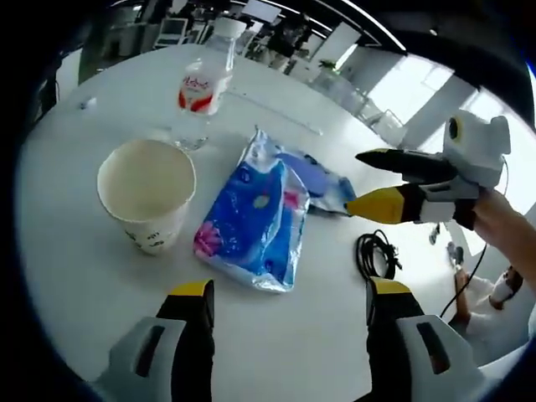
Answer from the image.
To grasp the blue tissue pack seen at column 251, row 213, the gripper must open about 107 mm.
Looking through the camera, the blue tissue pack seen at column 251, row 213 is about 179 mm away.
The paper cup seen at column 146, row 193 appears at a camera distance of 119 mm.
